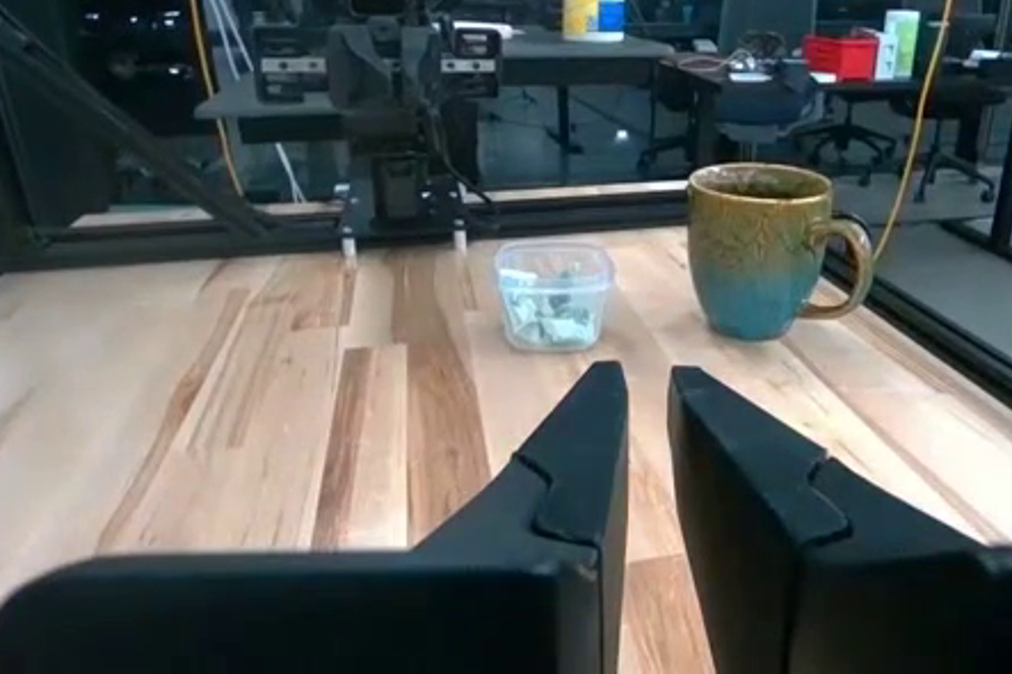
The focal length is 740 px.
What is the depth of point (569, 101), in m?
3.67
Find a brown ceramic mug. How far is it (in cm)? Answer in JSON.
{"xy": [770, 252], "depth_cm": 50.2}
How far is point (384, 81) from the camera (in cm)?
51.8
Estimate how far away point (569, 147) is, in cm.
360.4
